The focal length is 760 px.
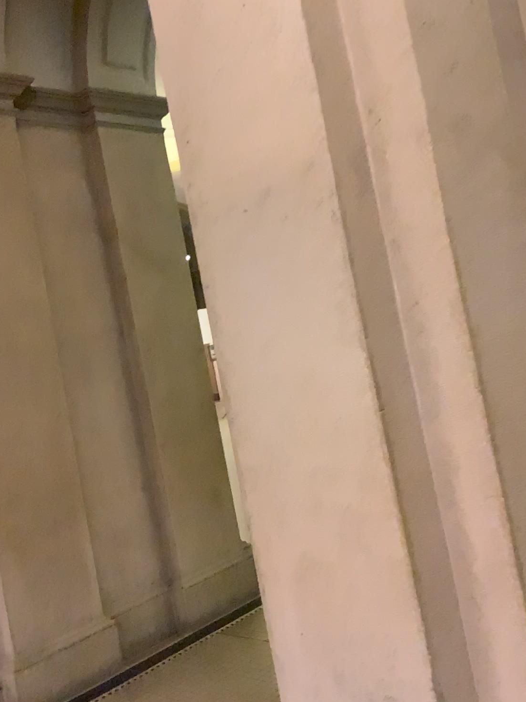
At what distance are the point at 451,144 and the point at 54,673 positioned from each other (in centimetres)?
317

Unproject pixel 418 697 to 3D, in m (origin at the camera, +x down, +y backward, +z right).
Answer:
(0.85, -1.92, 0.38)

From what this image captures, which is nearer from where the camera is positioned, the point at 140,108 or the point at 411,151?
the point at 411,151

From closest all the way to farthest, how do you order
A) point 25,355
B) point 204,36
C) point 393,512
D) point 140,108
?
1. point 393,512
2. point 204,36
3. point 25,355
4. point 140,108

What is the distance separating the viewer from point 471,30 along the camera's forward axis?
222 centimetres

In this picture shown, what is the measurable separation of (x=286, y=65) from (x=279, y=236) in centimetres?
44

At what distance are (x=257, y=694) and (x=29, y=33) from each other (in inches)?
142

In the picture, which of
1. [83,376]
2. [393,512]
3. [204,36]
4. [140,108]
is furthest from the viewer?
[140,108]

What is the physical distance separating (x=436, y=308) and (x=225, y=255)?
62cm

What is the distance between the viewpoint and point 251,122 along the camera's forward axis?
2.05 meters

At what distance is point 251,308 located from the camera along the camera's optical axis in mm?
2132

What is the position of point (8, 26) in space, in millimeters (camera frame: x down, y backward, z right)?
(-1767, -4022, -1387)

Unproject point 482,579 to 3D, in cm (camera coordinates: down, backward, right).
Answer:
(58, -199, 56)

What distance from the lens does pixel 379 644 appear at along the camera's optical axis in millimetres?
1994

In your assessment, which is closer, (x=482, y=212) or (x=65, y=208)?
(x=482, y=212)

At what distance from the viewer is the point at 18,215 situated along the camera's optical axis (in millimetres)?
4025

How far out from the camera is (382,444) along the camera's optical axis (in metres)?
1.93

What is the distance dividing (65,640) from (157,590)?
2.26 ft

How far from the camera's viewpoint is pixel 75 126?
14.7ft

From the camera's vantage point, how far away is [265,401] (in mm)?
2148

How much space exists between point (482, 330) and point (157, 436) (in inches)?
110

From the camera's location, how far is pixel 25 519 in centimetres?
382

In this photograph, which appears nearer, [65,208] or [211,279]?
[211,279]
